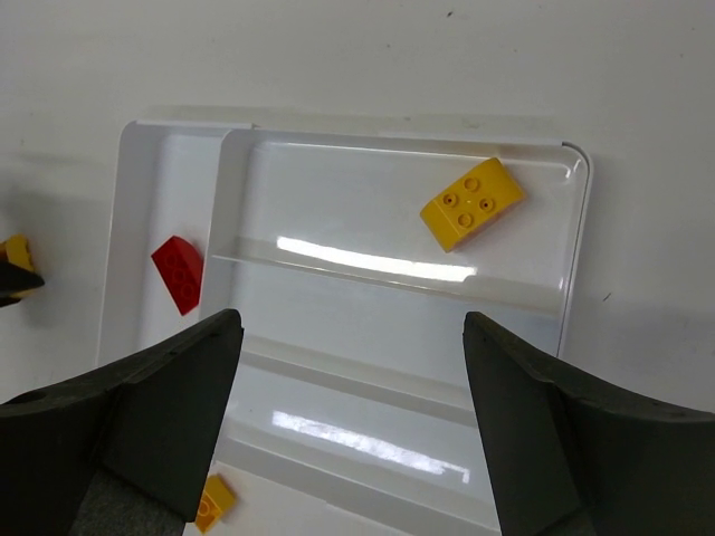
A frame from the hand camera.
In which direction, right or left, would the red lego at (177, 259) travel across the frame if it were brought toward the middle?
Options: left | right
right
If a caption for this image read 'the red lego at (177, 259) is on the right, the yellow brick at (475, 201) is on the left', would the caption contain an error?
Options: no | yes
yes
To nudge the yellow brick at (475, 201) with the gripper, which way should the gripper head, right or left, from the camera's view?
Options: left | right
right
